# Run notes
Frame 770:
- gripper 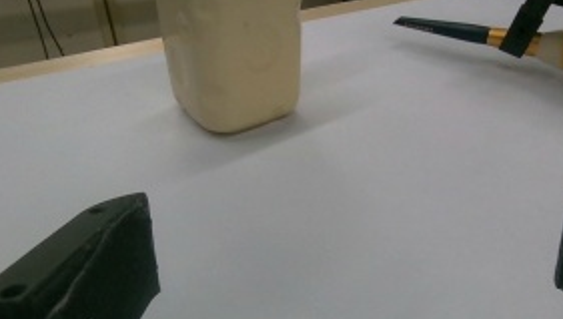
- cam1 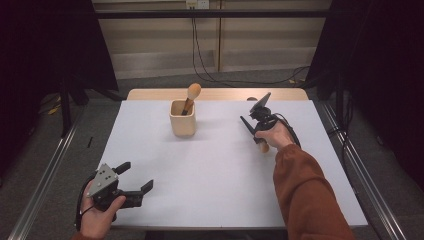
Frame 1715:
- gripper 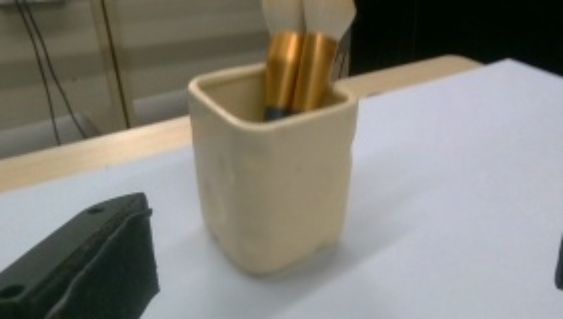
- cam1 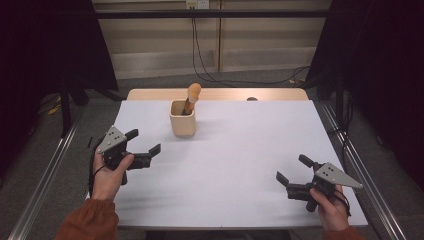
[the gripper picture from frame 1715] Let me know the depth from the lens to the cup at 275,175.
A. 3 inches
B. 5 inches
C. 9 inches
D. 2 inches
C. 9 inches
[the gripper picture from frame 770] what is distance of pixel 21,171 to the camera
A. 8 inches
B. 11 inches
B. 11 inches
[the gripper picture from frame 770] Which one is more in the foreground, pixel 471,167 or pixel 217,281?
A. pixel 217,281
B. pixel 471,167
A. pixel 217,281
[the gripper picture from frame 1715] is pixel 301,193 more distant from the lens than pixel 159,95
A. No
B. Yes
A. No
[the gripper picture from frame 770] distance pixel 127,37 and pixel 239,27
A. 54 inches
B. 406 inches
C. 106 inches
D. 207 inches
A. 54 inches
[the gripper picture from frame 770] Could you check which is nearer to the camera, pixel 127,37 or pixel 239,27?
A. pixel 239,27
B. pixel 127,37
A. pixel 239,27
